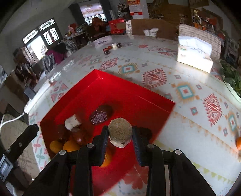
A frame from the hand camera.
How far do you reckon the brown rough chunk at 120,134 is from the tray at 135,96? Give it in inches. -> 4.4
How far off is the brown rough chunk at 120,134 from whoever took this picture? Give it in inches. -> 4.2
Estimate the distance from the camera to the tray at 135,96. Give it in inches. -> 7.9
